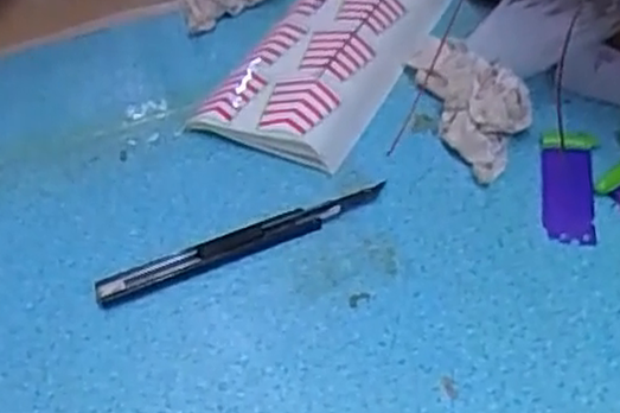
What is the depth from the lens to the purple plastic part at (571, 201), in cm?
46.2
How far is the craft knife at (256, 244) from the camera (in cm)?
45.8
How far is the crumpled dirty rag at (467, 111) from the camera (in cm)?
50.4
